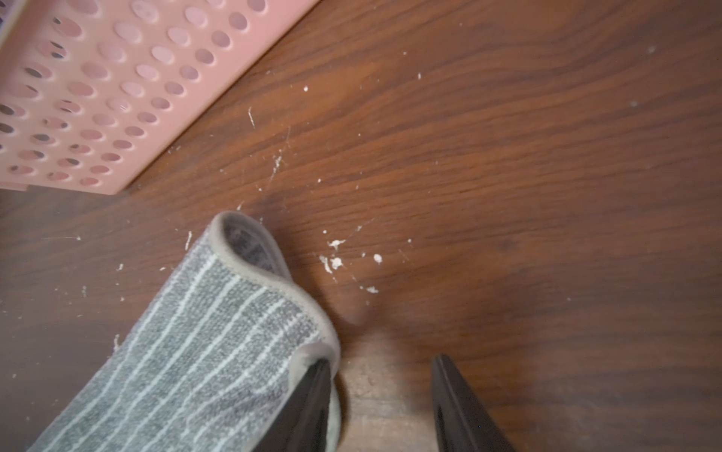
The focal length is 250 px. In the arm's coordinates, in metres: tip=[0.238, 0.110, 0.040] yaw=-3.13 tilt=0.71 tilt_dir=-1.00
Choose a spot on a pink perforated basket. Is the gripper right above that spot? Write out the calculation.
Pink perforated basket: at (114, 71)
Spot straight below the gripper: (393, 347)
Error right in the image ≈ -0.142 m
Error up in the image ≈ 0.135 m
Image right, in the arm's axes = (cos(yaw), sin(yaw)) = (cos(-3.13), sin(-3.13)) = (-1.000, -0.012)
Image up, in the arm's axes = (-sin(yaw), cos(yaw)) = (0.012, -1.000)
Move = error right · image right + error up · image up = -0.142 · (-1.000, -0.012) + 0.135 · (0.012, -1.000) = (0.144, -0.133) m
Target = tip + move = (0.238, 0.110) + (0.144, -0.133) = (0.382, -0.023) m
Length of the move = √(0.144² + (-0.133)²) = 0.196 m
Lined up (within 0.02 m)? 0.196 ≥ 0.02, so no
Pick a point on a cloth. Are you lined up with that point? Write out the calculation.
Cloth: at (204, 371)
Spot straight below the gripper: (393, 347)
Error right in the image ≈ -0.107 m
Error up in the image ≈ -0.021 m
Image right, in the arm's axes = (cos(yaw), sin(yaw)) = (cos(-3.13), sin(-3.13)) = (-1.000, -0.012)
Image up, in the arm's axes = (-sin(yaw), cos(yaw)) = (0.012, -1.000)
Move = error right · image right + error up · image up = -0.107 · (-1.000, -0.012) + (-0.021) · (0.012, -1.000) = (0.107, 0.022) m
Target = tip + move = (0.238, 0.110) + (0.107, 0.022) = (0.345, 0.132) m
Length of the move = √(0.107² + 0.022²) = 0.109 m
Lined up (within 0.02 m)? 0.109 ≥ 0.02, so no
